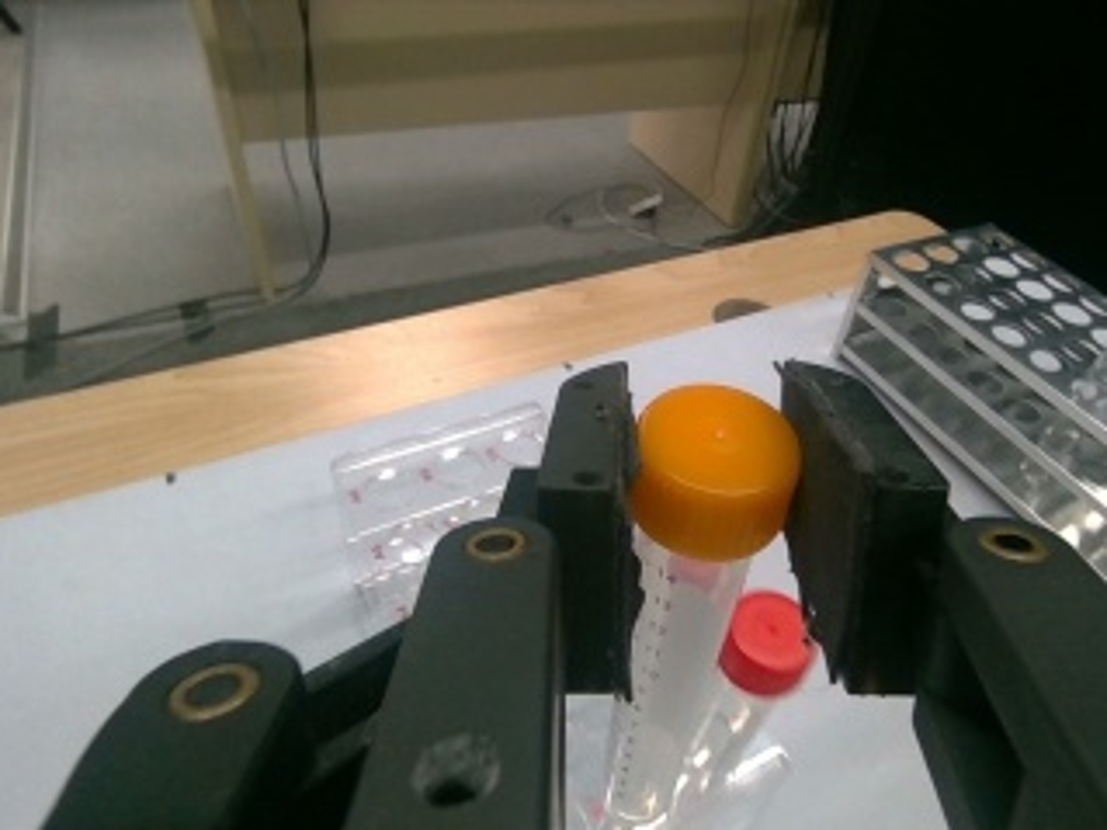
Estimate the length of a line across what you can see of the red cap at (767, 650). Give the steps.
True size ≈ 2.1 cm
Edges: (753, 693), (785, 598)
Size in the image = sqrt((785 - 753)^2 + (693 - 598)^2) = 100 px
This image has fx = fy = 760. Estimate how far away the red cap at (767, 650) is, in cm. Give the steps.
Distance = focal length * true size / size in the image = 760 * 2.1 / 100 = 16.0 cm
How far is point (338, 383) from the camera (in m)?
0.42
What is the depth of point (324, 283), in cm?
160.8
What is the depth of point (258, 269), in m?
1.51
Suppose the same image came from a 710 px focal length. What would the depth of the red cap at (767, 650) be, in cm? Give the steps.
Distance = focal length * true size / size in the image = 710 * 2.1 / 100 = 14.9 cm
